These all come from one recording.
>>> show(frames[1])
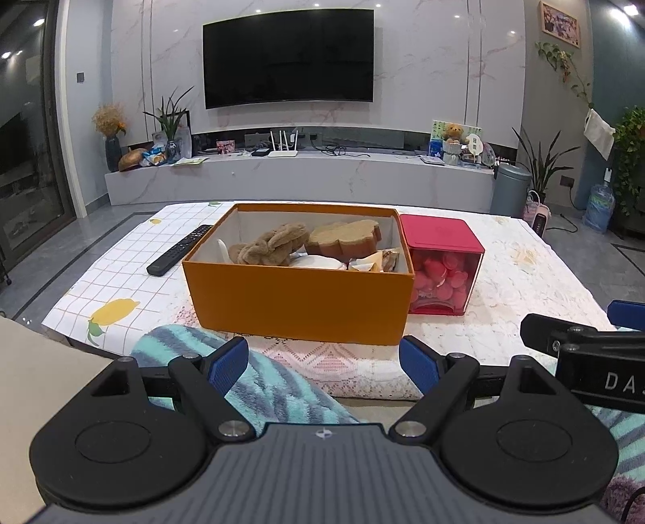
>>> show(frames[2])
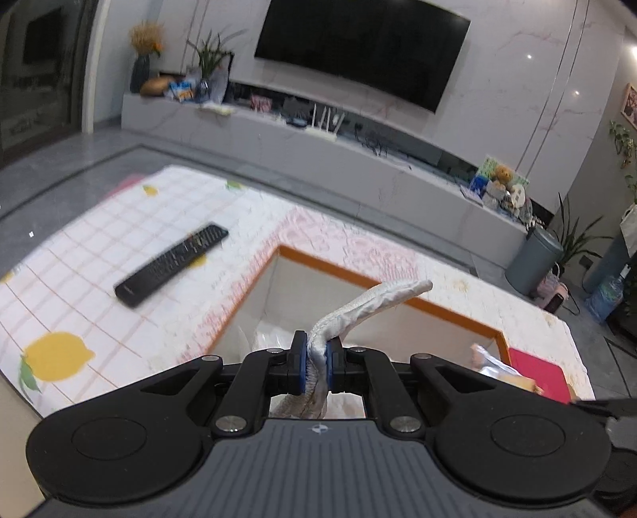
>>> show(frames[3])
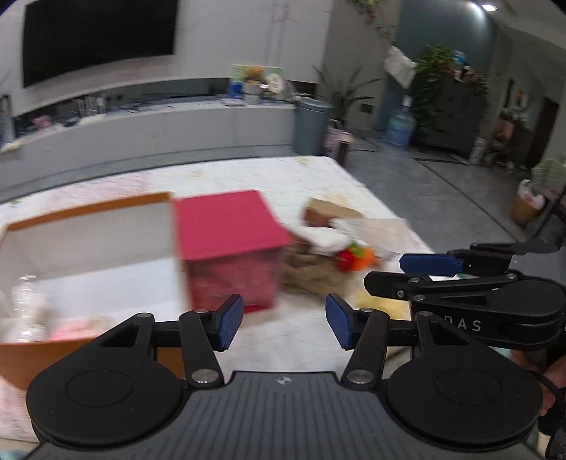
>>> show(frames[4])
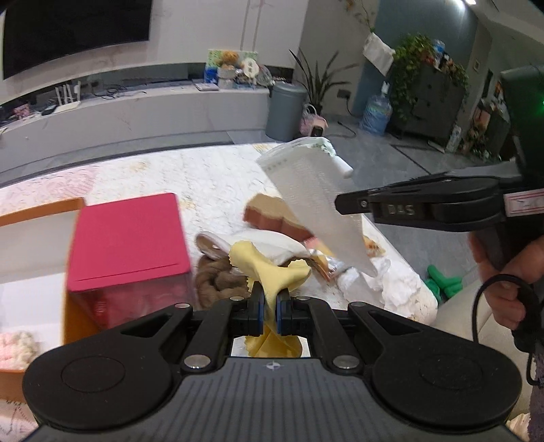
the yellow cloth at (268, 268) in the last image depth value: 5.5 inches.
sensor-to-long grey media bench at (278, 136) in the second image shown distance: 69.1 inches.
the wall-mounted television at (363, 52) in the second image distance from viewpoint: 56.9 inches.
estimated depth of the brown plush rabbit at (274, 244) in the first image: 16.6 inches.
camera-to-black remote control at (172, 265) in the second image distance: 15.4 inches.
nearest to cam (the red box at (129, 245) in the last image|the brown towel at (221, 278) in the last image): The red box.
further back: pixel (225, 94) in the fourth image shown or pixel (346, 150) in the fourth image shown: Pixel (346, 150) in the fourth image shown.
